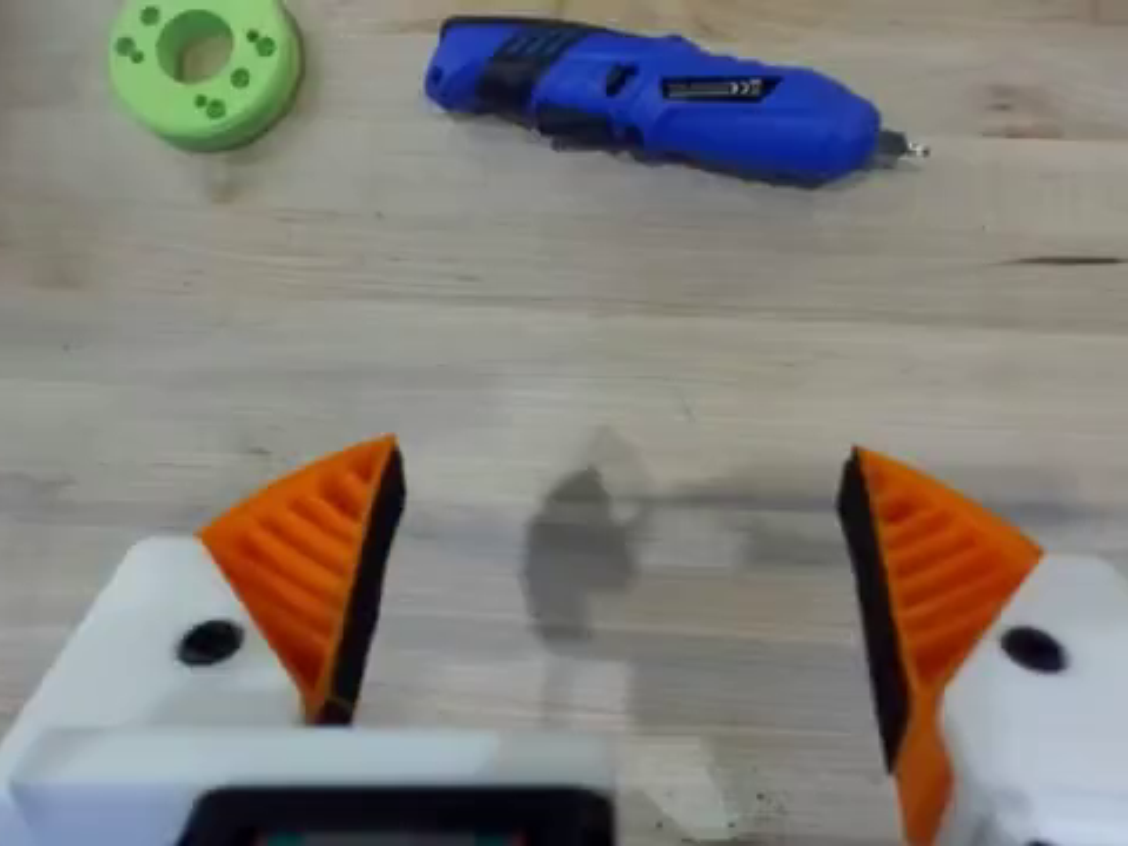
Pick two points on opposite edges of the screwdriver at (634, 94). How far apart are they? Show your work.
Physical span ≈ 22.2 cm
Edge pixels: (430, 59), (905, 141)
Apparent span = √((905 - 430)² + (141 - 59)²) = 482 px
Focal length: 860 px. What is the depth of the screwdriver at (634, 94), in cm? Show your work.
Depth = focal length × physical span / apparent span = 860 × 22.2 / 482 = 39.6 cm
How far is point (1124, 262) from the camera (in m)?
0.39
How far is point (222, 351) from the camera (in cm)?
41.6
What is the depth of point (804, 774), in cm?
37.8
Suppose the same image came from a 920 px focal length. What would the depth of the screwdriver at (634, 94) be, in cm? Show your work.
Depth = focal length × physical span / apparent span = 920 × 22.2 / 482 = 42.4 cm
